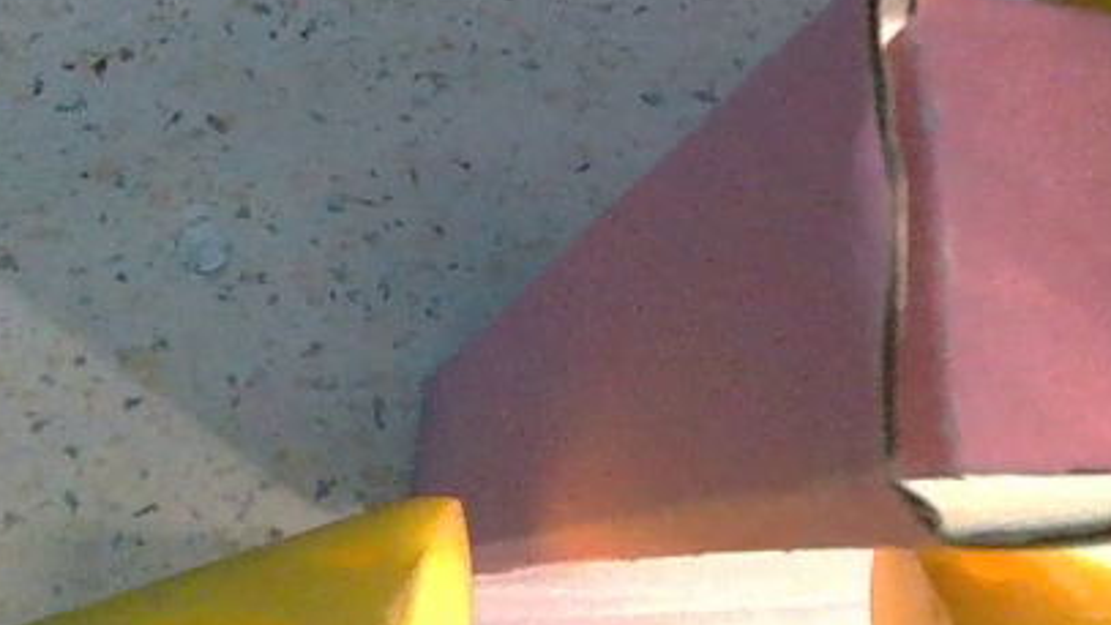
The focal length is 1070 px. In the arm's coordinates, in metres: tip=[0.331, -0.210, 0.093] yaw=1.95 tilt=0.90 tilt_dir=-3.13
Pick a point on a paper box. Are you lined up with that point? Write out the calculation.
Paper box: at (711, 339)
Where the gripper would land if lowered vertically: (669, 563)
Gap right in the image: about -0.007 m, ignoring height (the point only appears right of the landing spot because of the viewpoint)
Gap up in the image: about 0.015 m
Image right, in the arm's axes = (cos(yaw), sin(yaw)) = (cos(1.95), sin(1.95)) = (-0.370, 0.929)
Image up, in the arm's axes = (-sin(yaw), cos(yaw)) = (-0.929, -0.370)
Move = gap right * image right + gap up * image up = -0.007 * (-0.370, 0.929) + 0.015 * (-0.929, -0.370) = (-0.011, -0.012) m
Goal = tip + move = (0.331, -0.210) + (-0.011, -0.012) = (0.320, -0.222) m
Distance to move = sqrt((-0.011)^2 + (-0.012)^2) = 0.016 m
Lined up (within 0.02 m)? 0.016 < 0.02, so yes
